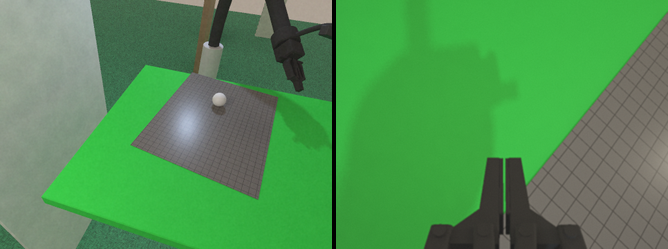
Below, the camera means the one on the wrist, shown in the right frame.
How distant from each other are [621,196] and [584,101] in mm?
89

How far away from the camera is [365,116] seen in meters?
0.220

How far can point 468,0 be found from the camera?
284mm

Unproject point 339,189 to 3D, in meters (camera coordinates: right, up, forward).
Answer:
(-0.108, -0.043, 0.199)

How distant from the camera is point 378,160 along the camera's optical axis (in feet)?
0.696

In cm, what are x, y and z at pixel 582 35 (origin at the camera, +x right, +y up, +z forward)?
(8.2, 9.1, 31.1)

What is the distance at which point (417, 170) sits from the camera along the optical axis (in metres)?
0.218

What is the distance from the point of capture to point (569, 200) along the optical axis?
0.243 metres

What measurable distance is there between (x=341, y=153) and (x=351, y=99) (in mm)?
41

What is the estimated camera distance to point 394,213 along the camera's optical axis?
204 mm

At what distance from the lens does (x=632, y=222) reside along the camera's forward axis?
0.252 m

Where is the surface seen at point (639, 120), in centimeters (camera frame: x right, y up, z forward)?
(13.2, 0.4, 29.2)

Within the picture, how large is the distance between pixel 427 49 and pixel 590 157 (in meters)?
0.167

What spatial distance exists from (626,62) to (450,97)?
18.9 cm

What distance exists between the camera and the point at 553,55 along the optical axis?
291 mm

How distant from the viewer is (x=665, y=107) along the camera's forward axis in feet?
1.008
